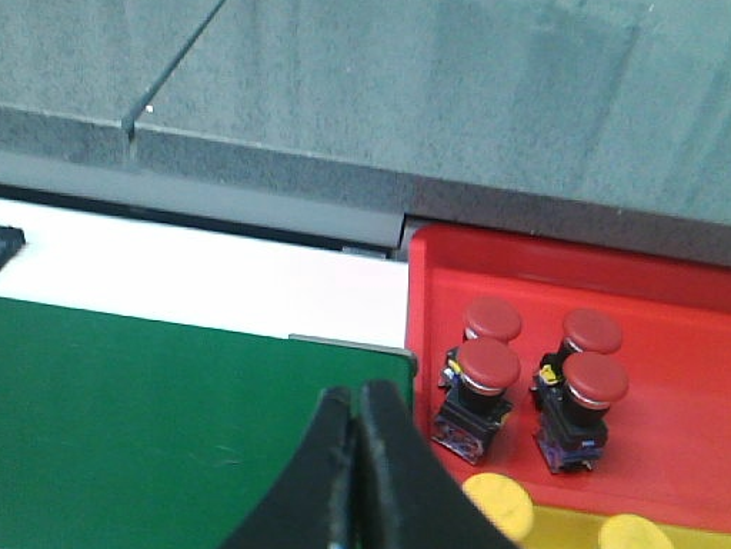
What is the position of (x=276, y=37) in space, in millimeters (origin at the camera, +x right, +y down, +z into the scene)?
(-89, -236, 695)

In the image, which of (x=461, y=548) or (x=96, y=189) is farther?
(x=96, y=189)

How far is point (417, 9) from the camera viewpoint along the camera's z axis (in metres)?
0.813

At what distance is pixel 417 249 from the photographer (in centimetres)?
56.9

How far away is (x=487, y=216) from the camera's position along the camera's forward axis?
55.5cm

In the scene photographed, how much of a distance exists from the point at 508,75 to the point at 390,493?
2.220ft

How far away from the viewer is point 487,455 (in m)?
0.461

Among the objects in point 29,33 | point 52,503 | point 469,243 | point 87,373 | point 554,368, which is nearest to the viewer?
point 52,503

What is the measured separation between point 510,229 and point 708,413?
0.632 ft

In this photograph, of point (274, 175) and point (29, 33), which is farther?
point (29, 33)

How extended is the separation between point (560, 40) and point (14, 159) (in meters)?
0.584

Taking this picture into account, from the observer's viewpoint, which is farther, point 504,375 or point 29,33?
point 29,33

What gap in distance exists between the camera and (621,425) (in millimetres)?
497

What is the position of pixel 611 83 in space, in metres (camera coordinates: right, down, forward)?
(0.252, -0.195, 0.721)

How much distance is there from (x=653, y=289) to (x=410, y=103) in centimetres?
26.0

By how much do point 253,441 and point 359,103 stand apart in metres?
0.343

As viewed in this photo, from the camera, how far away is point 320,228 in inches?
23.45

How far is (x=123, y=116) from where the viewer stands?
54.1 cm

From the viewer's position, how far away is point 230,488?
34.4cm

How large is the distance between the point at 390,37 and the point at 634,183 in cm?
30.9

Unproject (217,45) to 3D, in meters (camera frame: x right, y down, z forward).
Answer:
(-0.140, -0.218, 0.660)

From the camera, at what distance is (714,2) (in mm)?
996

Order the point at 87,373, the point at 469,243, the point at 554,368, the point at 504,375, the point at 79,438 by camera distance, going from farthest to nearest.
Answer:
the point at 469,243, the point at 554,368, the point at 504,375, the point at 87,373, the point at 79,438
